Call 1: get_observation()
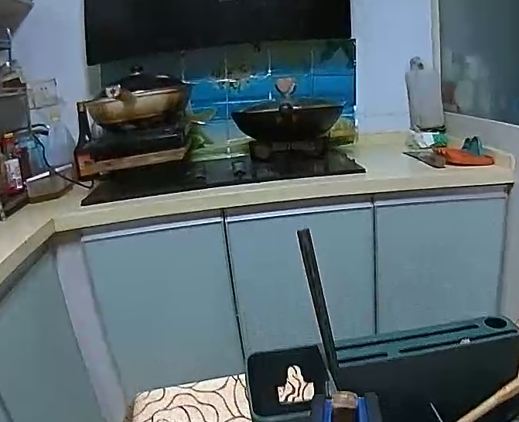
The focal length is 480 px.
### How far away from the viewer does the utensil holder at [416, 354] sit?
1.0 feet.

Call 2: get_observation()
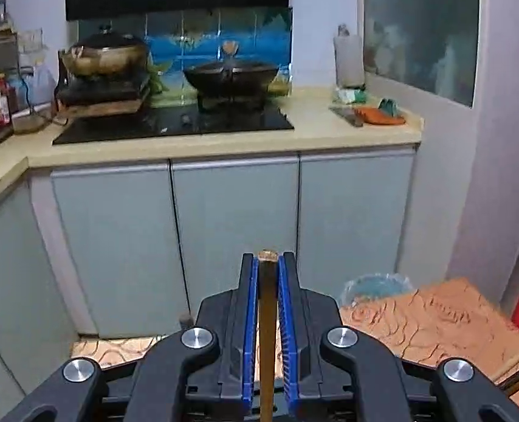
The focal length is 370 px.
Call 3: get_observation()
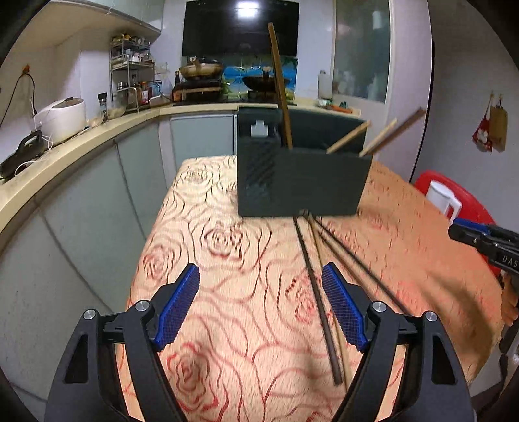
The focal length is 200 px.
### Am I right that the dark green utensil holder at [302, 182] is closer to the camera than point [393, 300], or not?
No.

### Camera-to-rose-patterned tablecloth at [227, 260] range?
0.8 feet.

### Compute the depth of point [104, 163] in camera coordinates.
1.8 feet.

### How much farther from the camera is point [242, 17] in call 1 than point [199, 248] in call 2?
1.0 feet.

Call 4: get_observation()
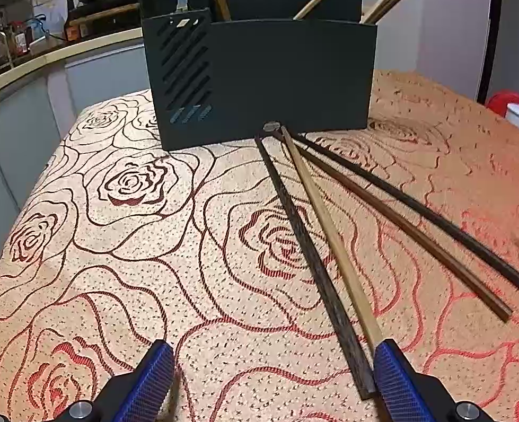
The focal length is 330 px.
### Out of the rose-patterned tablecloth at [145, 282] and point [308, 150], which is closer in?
The rose-patterned tablecloth at [145, 282].

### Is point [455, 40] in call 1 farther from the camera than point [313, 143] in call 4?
Yes.

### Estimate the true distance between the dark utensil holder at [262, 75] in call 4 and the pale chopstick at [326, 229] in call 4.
0.5 feet.

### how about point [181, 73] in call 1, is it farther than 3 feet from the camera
Yes.

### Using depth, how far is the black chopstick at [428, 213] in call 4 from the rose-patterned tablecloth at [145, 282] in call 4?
0.6 feet.

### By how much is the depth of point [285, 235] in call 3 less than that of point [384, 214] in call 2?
3.0 feet.

